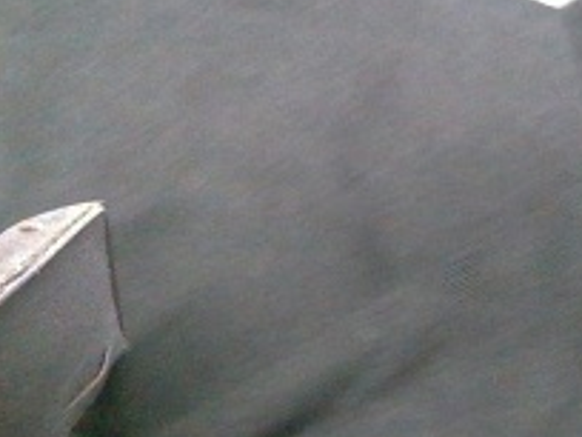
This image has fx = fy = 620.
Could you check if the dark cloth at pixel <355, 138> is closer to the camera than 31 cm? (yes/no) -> Yes
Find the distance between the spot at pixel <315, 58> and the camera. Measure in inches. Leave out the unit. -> 5.5
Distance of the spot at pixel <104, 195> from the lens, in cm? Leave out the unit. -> 12.8
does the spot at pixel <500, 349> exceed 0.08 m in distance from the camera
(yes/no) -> Yes
